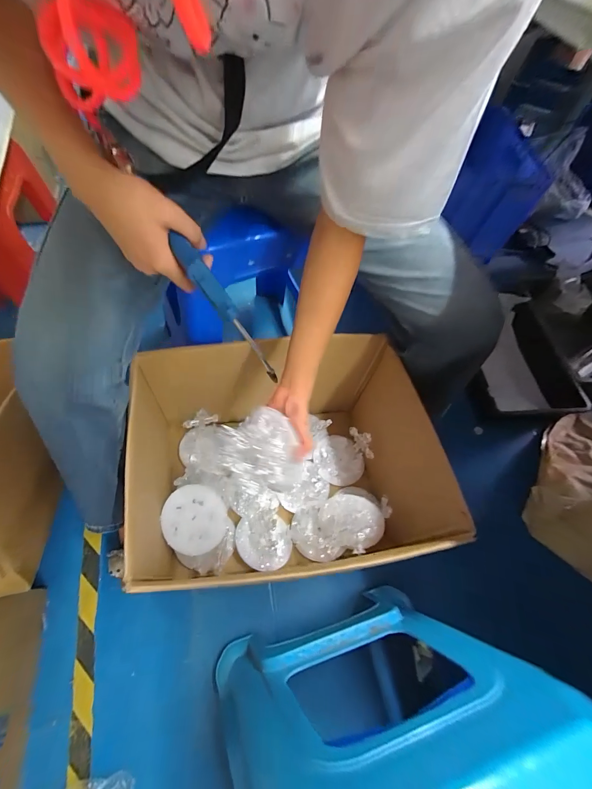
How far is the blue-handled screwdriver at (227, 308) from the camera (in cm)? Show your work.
Edge pixels: (172, 230), (273, 382)
True size parallel to the image plane: about 18.9 cm
Size in the image = sqrt((273 - 172)^2 + (382 - 230)^2) = 182 px
Focal length: about 320 px
Depth = focal length * true size / size in the image = 320 * 18.9 / 182 = 33.2 cm
